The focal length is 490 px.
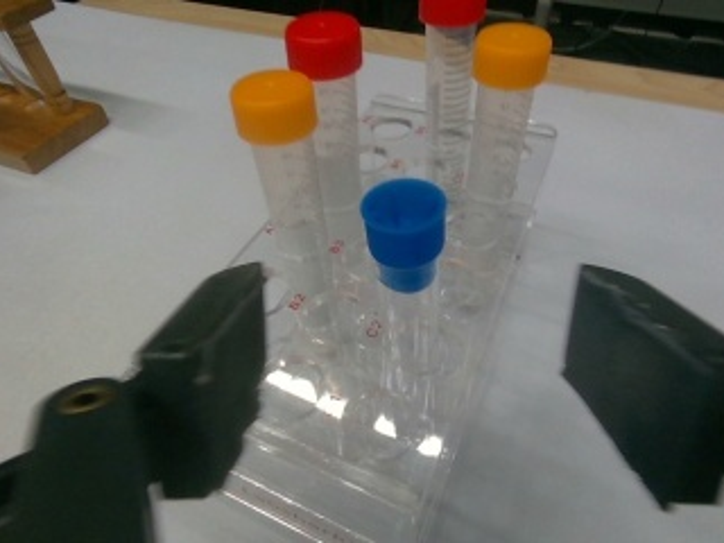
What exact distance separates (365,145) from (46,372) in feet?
0.546

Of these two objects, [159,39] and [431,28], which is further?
[159,39]

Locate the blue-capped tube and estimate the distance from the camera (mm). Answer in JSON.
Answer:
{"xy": [403, 281], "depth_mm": 99}

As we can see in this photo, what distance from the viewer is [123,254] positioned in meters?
0.259

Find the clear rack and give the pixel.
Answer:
(365, 451)

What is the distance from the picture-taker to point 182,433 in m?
0.070

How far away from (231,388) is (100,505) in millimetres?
30

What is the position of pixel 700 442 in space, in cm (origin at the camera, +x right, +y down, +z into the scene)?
(4.7, 2.4, 6.7)

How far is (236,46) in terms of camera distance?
0.436 meters

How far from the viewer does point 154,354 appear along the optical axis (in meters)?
0.067

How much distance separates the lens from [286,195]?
13.5cm

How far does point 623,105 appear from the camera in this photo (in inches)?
13.26

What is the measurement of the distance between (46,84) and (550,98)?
341 millimetres

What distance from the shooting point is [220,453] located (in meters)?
0.074

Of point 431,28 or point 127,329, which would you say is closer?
point 431,28

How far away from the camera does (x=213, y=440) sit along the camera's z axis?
7.2 cm

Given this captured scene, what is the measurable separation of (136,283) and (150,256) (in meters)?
0.019

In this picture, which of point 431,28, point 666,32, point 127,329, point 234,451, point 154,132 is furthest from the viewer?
point 666,32

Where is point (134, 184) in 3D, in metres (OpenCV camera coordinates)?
(-0.139, -0.053, 0.302)
